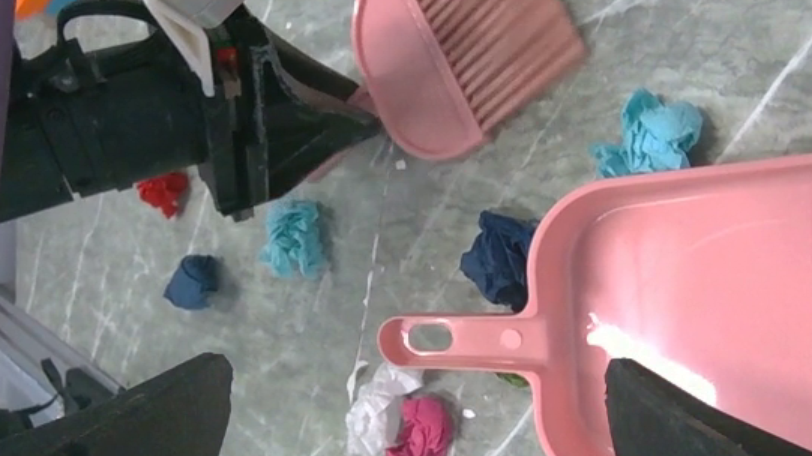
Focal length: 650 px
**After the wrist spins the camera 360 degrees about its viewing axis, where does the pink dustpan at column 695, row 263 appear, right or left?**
right

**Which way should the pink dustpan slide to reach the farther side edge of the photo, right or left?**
left

